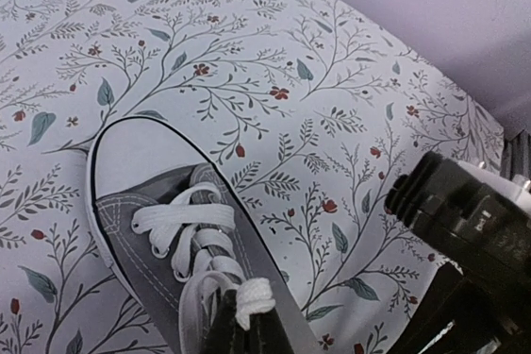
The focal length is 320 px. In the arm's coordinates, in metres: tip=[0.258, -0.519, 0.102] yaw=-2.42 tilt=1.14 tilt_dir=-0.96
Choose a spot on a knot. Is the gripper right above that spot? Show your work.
Knot: pixel (254, 295)
Going straight down, the gripper lands at: (208, 326)
Error right in the picture: about 0.000 m
Error up in the picture: about 0.000 m
Picture right, in the arm's axes = (cos(yaw), sin(yaw)) = (cos(-2.42), sin(-2.42)) = (-0.751, -0.661)
Picture up, in the arm's axes = (-sin(yaw), cos(yaw)) = (0.661, -0.751)
Move = error right * picture right + error up * picture up = 0.000 * (-0.751, -0.661) + 0.000 * (0.661, -0.751) = (0.000, 0.000) m
Target = tip + move = (0.258, -0.519) + (0.000, 0.000) = (0.258, -0.519) m
Length of the move = sqrt(0.000^2 + 0.000^2) = 0.000 m
Lined up (within 0.02 m)? 0.000 < 0.02, so yes
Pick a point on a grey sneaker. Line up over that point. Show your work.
Grey sneaker: pixel (174, 232)
Going straight down, the gripper lands at: (208, 326)
Error right in the picture: about -0.024 m
Error up in the picture: about 0.036 m
Picture right, in the arm's axes = (cos(yaw), sin(yaw)) = (cos(-2.42), sin(-2.42)) = (-0.751, -0.661)
Picture up, in the arm's axes = (-sin(yaw), cos(yaw)) = (0.661, -0.751)
Move = error right * picture right + error up * picture up = -0.024 * (-0.751, -0.661) + 0.036 * (0.661, -0.751) = (0.042, -0.011) m
Target = tip + move = (0.258, -0.519) + (0.042, -0.011) = (0.300, -0.530) m
Length of the move = sqrt(0.042^2 + (-0.011)^2) = 0.043 m
Already lined up (within 0.02 m)? 0.043 >= 0.02, so no
